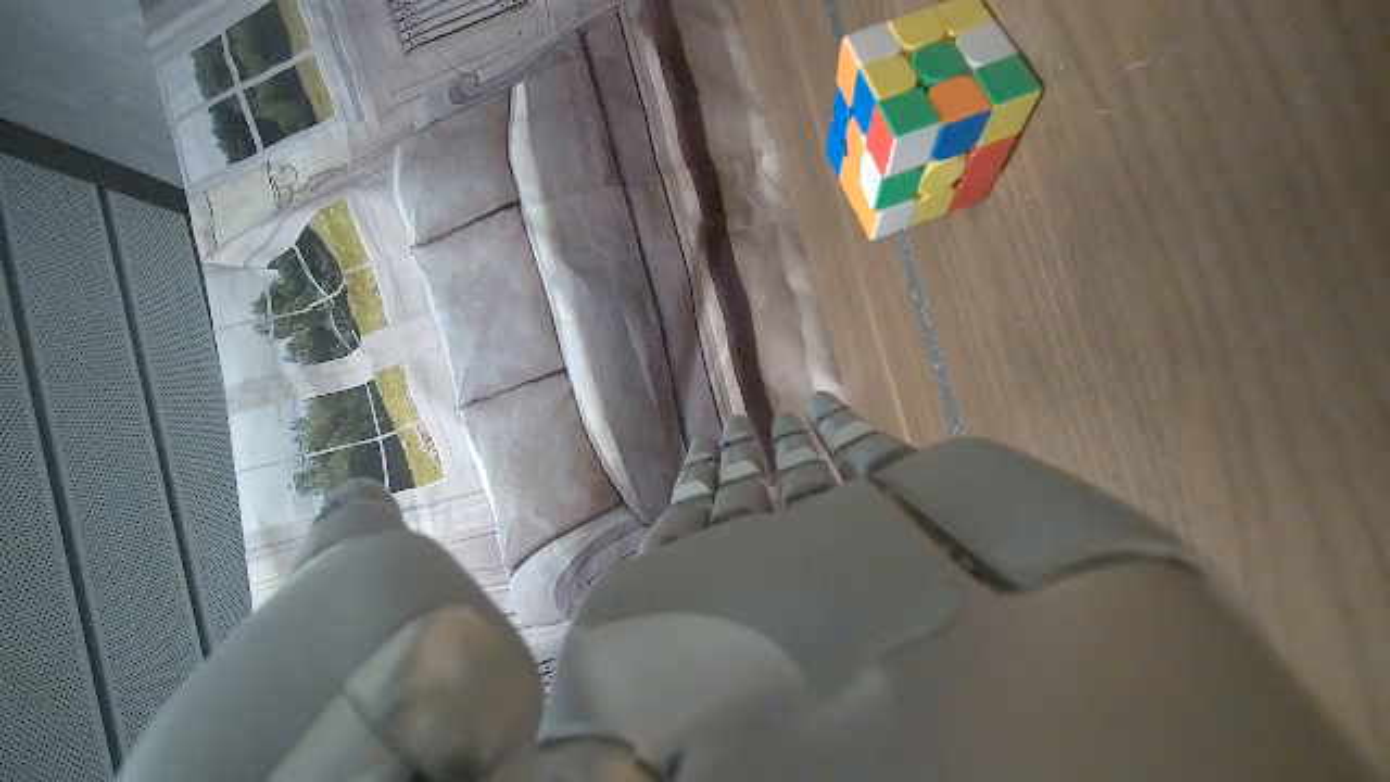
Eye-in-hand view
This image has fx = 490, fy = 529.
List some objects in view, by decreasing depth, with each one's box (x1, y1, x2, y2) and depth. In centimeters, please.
1. printed fabric backdrop: [143, 0, 834, 663], 56.7 cm
2. colorful puzzle cube: [825, 0, 1040, 239], 17.8 cm

